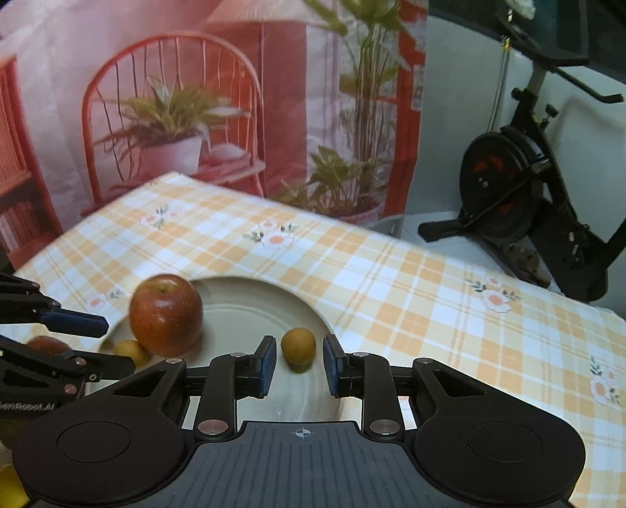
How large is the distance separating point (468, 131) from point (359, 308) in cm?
133.6

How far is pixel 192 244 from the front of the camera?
353 mm

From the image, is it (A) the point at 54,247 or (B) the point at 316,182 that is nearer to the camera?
(A) the point at 54,247

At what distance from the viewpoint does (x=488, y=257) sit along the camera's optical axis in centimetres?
109.8

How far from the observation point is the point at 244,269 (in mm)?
313

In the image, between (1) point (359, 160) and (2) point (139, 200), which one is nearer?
(2) point (139, 200)

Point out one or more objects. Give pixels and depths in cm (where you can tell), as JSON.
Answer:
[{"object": "red apple", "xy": [166, 315], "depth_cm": 18.9}, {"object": "white plate", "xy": [250, 313], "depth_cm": 25.2}, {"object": "reddish fruit", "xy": [47, 346]}]

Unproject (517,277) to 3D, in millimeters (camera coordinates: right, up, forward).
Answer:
(918, -17, 984)

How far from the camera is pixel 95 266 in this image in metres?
0.32

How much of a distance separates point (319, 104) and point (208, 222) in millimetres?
454

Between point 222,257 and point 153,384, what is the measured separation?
0.26m

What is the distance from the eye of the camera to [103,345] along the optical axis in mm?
199

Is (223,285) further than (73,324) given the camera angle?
Yes

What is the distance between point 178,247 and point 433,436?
355 millimetres

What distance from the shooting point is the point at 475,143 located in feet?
3.30

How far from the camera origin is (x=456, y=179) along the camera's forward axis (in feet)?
4.11

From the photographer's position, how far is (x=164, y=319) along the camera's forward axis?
188 millimetres

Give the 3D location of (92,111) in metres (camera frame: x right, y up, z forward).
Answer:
(-0.427, 0.336, 0.419)
